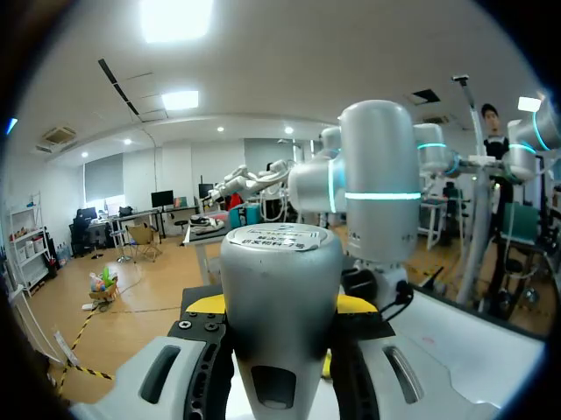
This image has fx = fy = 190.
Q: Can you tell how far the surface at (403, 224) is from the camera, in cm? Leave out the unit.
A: 17.0
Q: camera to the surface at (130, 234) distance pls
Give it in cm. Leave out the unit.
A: 242.5
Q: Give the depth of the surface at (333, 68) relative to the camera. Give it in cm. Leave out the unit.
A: 185.0
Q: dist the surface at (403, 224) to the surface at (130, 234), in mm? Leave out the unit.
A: 3654
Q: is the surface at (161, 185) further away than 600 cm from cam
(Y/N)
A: N
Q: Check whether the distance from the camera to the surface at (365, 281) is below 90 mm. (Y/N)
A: N
